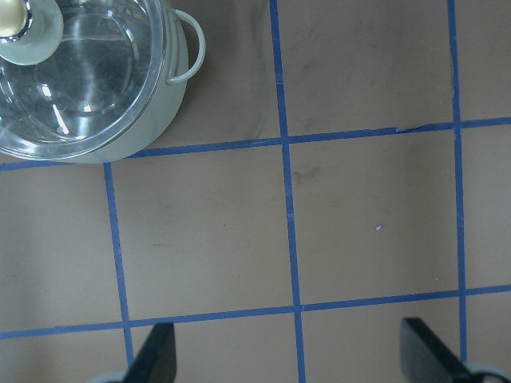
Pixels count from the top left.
In this image, the lid at pixel (66, 104) sits on the gripper's left.
The forward offset of the lid at pixel (66, 104) from the gripper's fingertips along the gripper's axis is 29 centimetres.
For the fingers to point right at the lid at pixel (66, 104), the wrist-cam view says move up.
